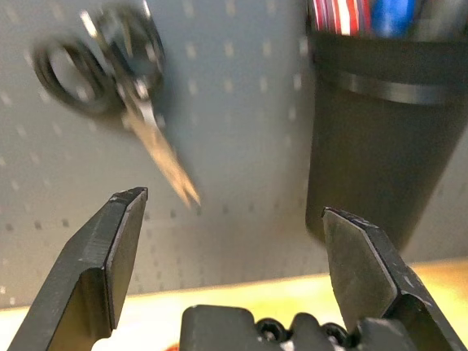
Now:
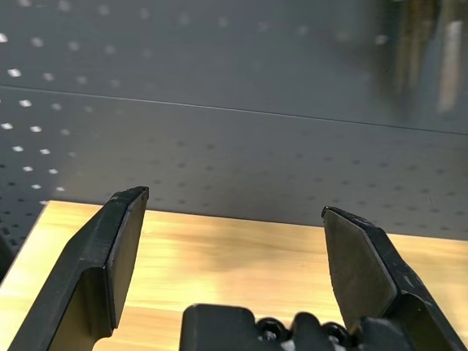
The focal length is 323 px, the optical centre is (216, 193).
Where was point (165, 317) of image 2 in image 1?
out of view
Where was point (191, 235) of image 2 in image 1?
hidden
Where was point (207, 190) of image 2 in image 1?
hidden
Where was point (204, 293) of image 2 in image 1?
out of view
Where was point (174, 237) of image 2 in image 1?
hidden
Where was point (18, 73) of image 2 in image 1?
out of view
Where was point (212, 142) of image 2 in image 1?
hidden
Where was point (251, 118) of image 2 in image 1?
hidden
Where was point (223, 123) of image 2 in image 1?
hidden
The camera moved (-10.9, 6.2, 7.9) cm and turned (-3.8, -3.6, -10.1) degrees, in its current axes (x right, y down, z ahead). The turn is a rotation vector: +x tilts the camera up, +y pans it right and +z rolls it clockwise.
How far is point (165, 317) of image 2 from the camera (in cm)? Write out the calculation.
Same point in image 1: out of view, so can't triangulate
Depth ≈ 26.0 cm
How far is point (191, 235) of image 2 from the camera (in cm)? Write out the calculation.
Same point in image 1: hidden, so can't triangulate
Depth ≈ 31.3 cm
